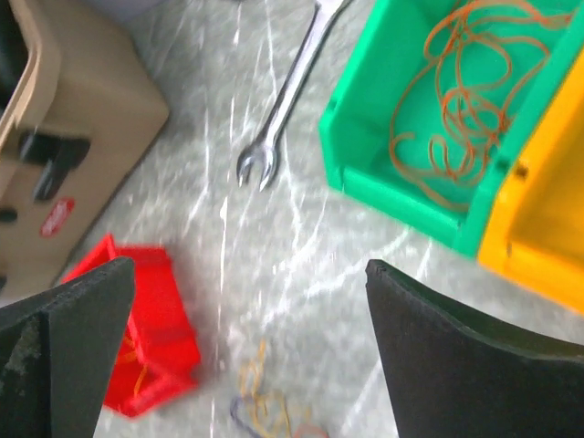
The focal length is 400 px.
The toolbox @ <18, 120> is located 0.326 metres from the end effector's fingertips.
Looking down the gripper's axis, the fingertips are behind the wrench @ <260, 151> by 0.228 metres.
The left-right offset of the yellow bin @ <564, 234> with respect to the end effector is 0.194 metres to the right.
